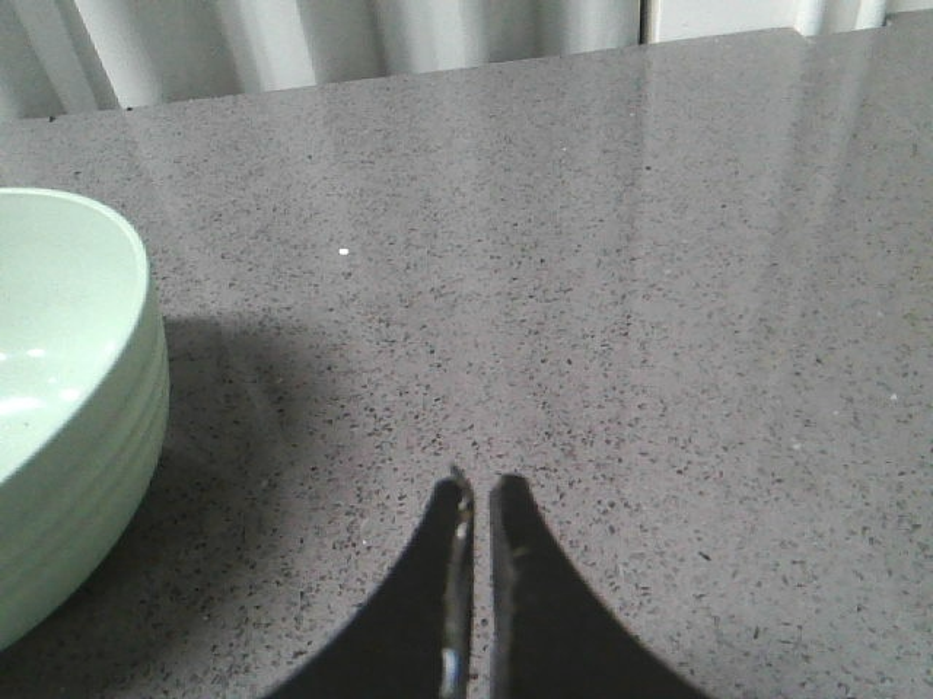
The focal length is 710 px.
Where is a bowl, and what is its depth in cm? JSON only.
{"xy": [82, 335], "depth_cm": 29.7}
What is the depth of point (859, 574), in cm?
22.8
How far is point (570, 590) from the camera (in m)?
0.08
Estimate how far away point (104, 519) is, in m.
0.21
